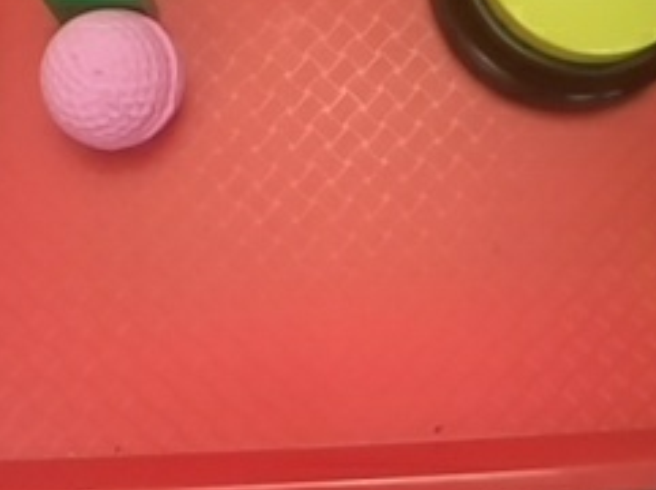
**Question:** Which half of the picture (right or left) would you mask so that the small dimpled pink ball seen at (112, 69) disappears?
**Answer:** left

**Question:** Suppose the small dimpled pink ball seen at (112, 69) gets nudged to the right in the picture; would it end up more centred?
**Answer:** yes

